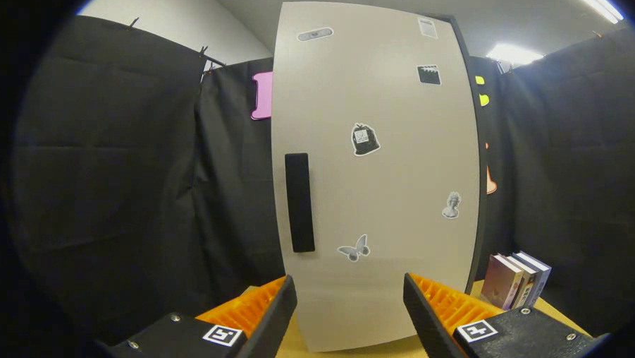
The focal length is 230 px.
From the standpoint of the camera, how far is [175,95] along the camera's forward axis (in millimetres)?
941

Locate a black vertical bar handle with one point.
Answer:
(299, 203)

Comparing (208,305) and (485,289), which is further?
(208,305)

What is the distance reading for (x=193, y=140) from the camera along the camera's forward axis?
104.2 cm

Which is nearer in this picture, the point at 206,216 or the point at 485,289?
the point at 485,289

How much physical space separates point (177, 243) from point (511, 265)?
3.929ft

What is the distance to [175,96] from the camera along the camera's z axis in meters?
0.943

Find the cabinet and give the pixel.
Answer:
[468,150]

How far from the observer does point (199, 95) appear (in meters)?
1.096

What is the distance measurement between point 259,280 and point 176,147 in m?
0.798

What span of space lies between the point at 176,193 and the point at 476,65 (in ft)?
5.522

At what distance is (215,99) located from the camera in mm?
1113

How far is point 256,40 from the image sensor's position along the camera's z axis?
238.2 cm

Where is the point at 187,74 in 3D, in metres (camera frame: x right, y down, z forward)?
(-0.746, -0.650, 1.011)

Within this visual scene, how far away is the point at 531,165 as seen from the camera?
27.88 inches

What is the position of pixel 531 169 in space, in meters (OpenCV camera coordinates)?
(0.949, -0.052, 0.704)

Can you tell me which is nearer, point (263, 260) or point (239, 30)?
point (263, 260)

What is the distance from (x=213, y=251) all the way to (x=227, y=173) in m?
0.417

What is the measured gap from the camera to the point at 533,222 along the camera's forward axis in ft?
2.188
